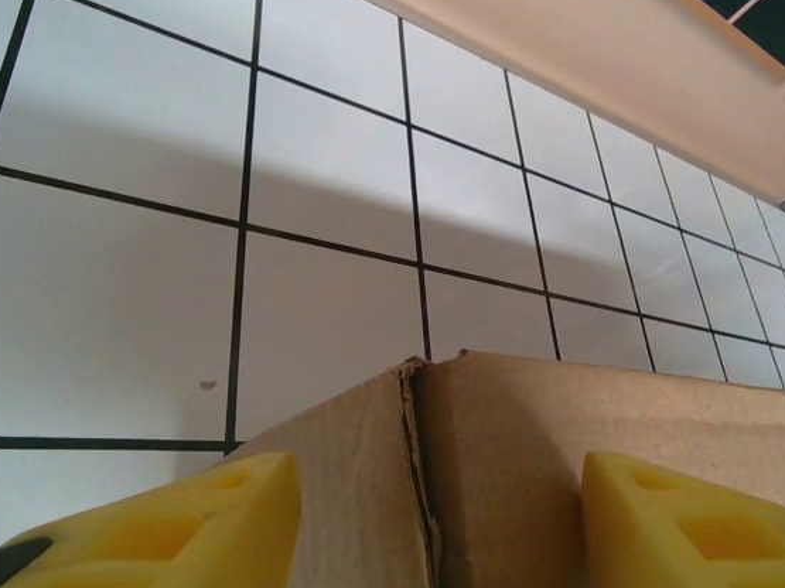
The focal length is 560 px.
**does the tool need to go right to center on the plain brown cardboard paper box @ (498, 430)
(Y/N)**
Y.

